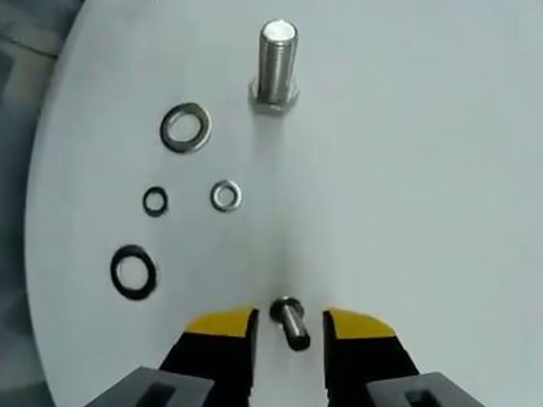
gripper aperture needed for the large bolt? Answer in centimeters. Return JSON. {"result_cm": 2.0}
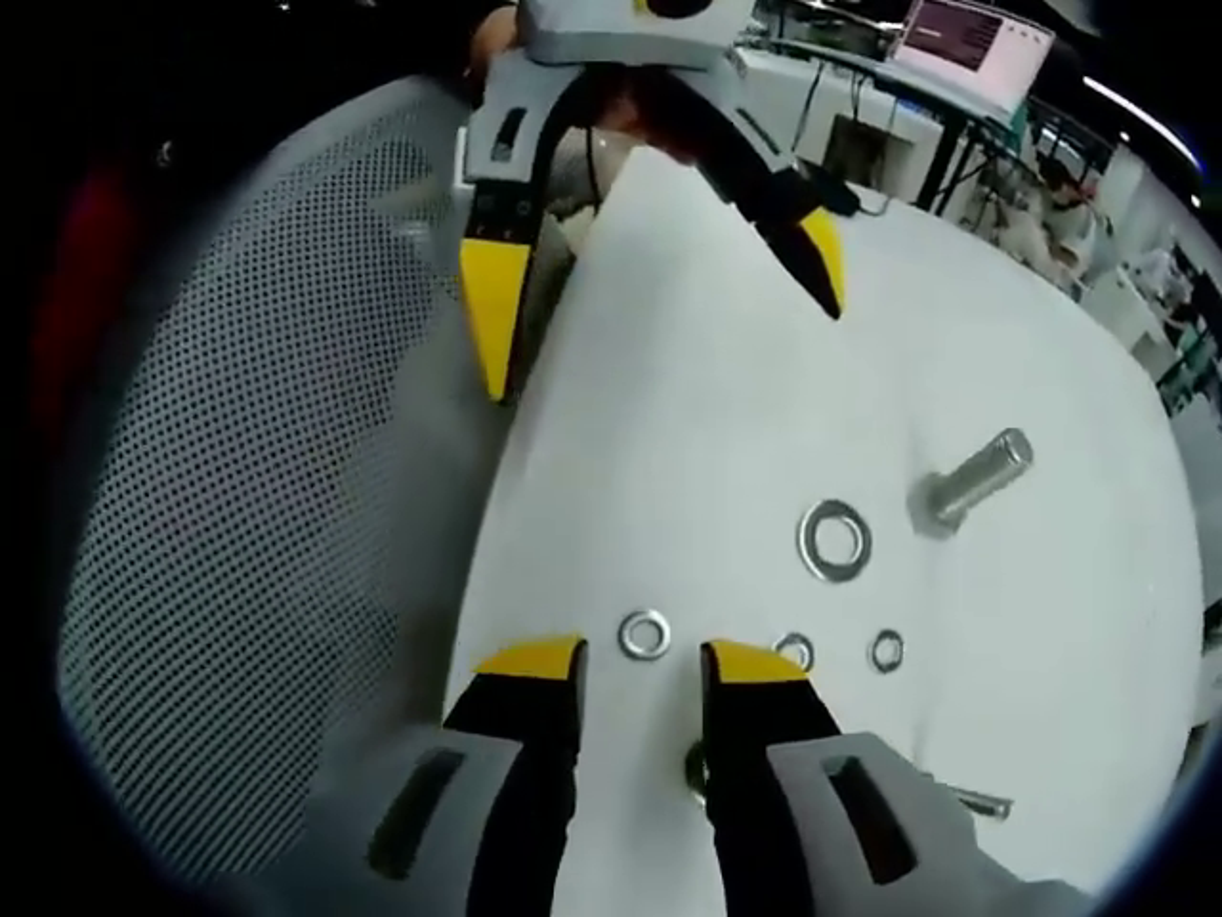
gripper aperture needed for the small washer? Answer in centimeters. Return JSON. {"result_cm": 2.0}
